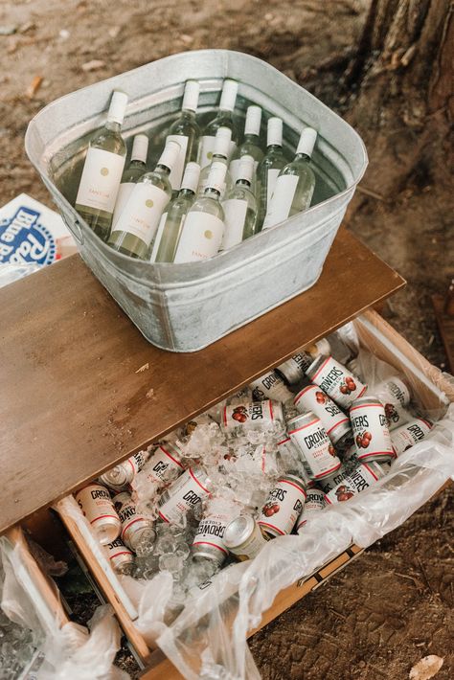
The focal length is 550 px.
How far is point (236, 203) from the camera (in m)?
1.10
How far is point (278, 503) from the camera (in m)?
1.09
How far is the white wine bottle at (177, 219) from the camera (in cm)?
106.6
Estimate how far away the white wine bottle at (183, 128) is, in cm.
122.7
